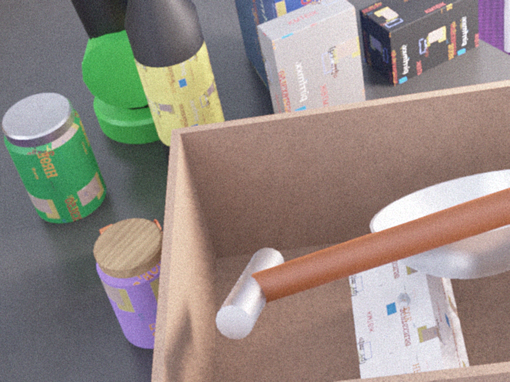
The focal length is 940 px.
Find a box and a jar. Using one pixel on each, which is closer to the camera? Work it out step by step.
Box: at (416, 35), depth ≈ 108.1 cm
Jar: at (53, 157), depth ≈ 96.7 cm
Comparison: 96.7 < 108.1
Closer: jar
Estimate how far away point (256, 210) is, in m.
0.907
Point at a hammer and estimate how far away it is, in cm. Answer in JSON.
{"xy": [354, 258], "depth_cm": 67.8}
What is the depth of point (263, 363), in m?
0.847
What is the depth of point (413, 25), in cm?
107.0
